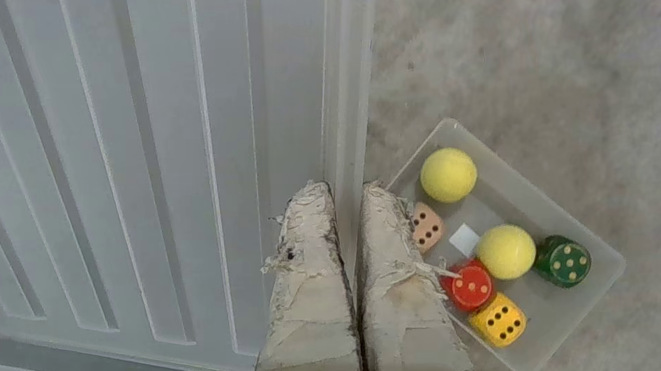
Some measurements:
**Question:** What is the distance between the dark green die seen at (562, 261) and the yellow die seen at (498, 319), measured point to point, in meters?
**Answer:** 0.100 m

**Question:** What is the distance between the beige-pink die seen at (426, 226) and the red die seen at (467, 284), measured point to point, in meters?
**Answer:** 0.081 m

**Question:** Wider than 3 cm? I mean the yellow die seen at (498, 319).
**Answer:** Yes

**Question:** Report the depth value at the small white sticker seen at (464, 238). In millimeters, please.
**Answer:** 564 mm

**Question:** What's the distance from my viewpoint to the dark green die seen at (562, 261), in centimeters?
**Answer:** 51.2 cm

